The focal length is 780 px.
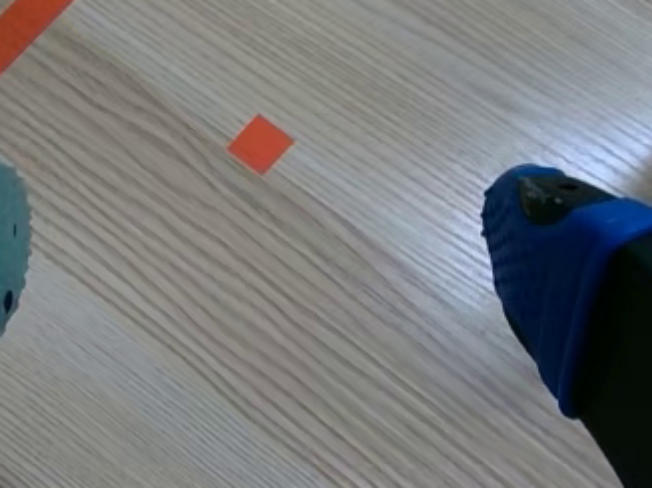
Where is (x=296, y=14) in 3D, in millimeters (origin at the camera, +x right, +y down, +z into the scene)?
(-13, -101, 336)

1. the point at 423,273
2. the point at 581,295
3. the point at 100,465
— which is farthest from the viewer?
the point at 423,273

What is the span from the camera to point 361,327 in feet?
0.997

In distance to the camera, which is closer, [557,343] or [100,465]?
[557,343]

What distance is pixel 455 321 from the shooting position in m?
0.306

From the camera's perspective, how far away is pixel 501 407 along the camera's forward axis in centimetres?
29.9

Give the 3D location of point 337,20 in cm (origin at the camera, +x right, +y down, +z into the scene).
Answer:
(0.5, -9.8, 33.6)

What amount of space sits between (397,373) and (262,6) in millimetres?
166

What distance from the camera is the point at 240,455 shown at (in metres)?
0.291

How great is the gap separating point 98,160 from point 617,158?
0.705 ft

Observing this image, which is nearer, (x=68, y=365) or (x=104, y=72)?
(x=68, y=365)

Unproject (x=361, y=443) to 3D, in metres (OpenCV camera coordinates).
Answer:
(0.013, 0.073, 0.294)

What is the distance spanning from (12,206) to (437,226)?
0.706 feet

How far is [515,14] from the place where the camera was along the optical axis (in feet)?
1.118

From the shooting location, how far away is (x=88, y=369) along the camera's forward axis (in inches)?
11.61

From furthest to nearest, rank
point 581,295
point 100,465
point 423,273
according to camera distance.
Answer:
point 423,273, point 100,465, point 581,295

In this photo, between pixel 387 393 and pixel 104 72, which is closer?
pixel 387 393

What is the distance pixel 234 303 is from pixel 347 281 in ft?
0.147

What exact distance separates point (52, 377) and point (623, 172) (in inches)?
9.49

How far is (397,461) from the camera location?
293mm

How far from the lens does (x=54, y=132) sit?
316mm

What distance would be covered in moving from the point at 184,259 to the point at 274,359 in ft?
0.171

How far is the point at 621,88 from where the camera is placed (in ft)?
1.096
